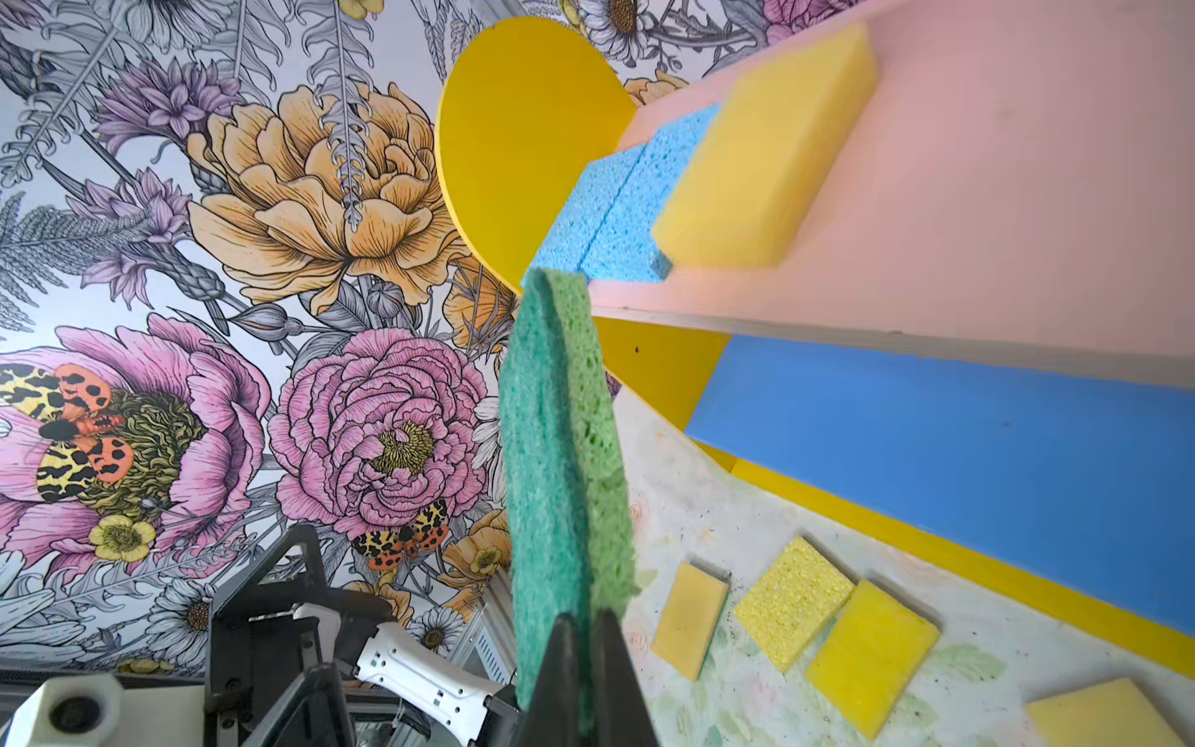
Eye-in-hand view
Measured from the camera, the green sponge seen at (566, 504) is 0.10m away.
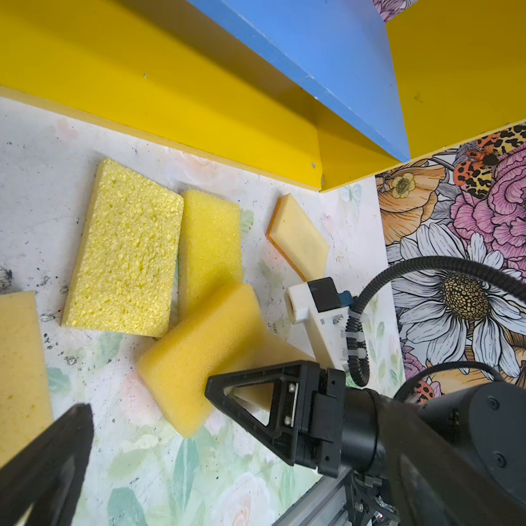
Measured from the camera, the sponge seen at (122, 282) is 0.22m away.
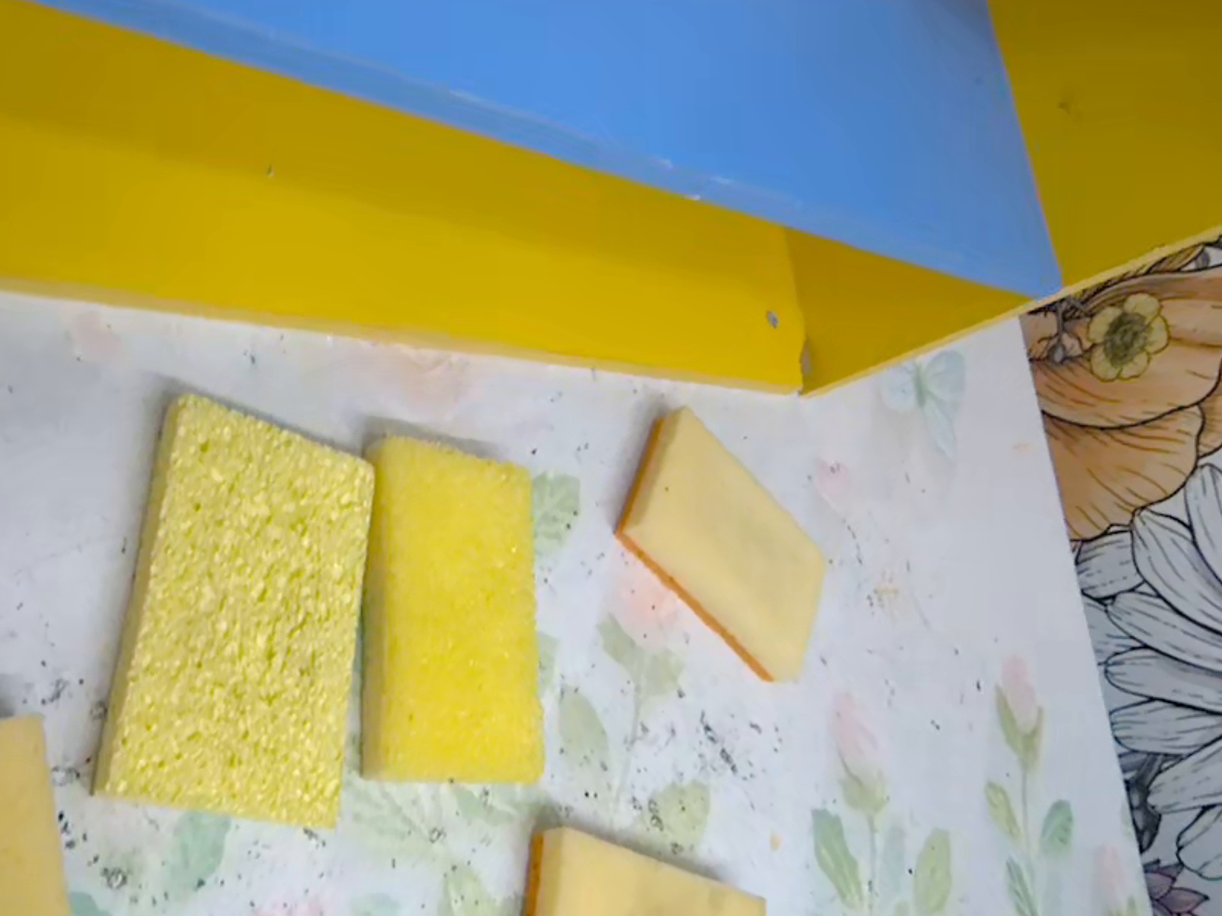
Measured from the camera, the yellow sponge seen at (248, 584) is 0.34m away.
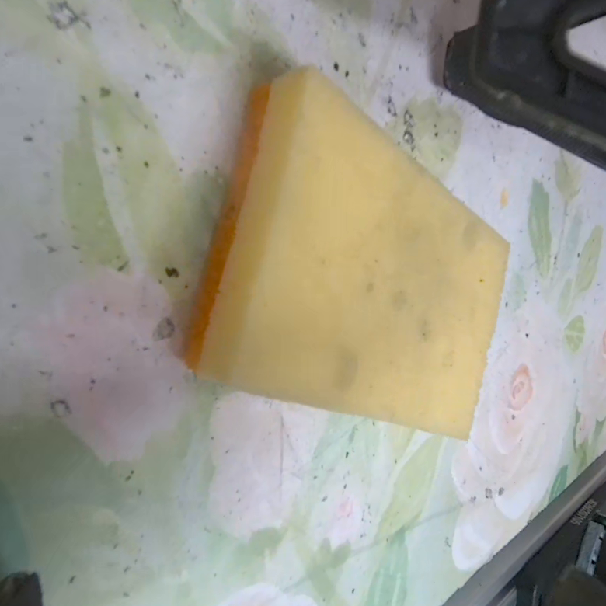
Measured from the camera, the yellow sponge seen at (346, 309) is 0.13m away.
